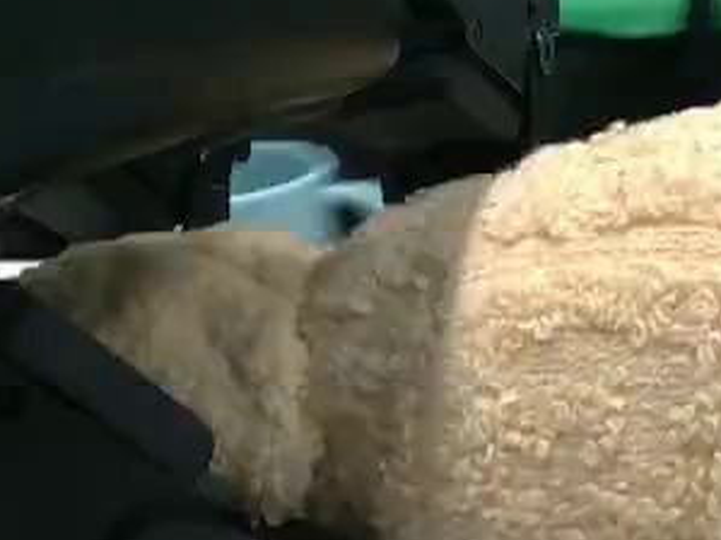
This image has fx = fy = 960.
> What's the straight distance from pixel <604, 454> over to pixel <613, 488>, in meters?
0.004 m
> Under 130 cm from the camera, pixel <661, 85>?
yes
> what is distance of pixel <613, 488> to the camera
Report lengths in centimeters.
9.5 cm
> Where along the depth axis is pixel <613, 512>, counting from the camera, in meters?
0.096 m
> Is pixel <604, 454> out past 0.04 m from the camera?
yes
